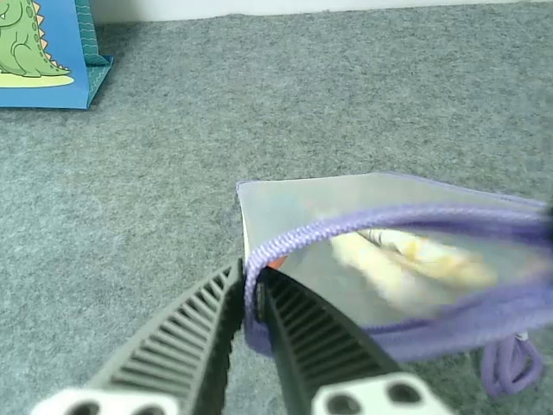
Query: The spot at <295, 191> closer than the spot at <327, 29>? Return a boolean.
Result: True
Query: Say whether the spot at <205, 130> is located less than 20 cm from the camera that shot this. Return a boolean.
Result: False
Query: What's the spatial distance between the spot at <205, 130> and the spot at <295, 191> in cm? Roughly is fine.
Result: Roughly 12 cm
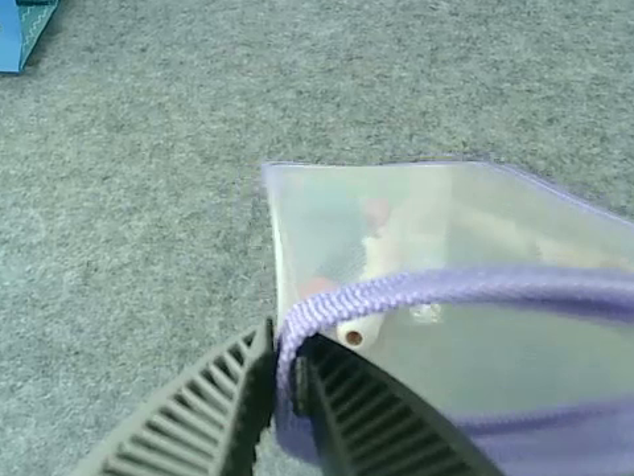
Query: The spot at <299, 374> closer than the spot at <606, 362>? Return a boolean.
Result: True
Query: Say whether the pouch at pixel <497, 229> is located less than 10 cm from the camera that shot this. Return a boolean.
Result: False
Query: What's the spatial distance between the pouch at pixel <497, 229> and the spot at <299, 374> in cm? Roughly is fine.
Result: Roughly 18 cm
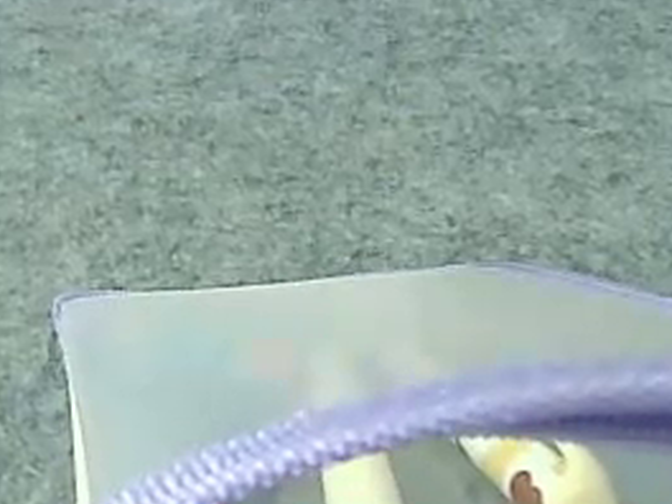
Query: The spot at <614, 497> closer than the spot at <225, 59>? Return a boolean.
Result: True
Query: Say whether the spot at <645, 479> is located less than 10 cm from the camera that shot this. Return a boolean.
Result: False
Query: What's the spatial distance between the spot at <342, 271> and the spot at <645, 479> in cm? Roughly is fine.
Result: Roughly 10 cm
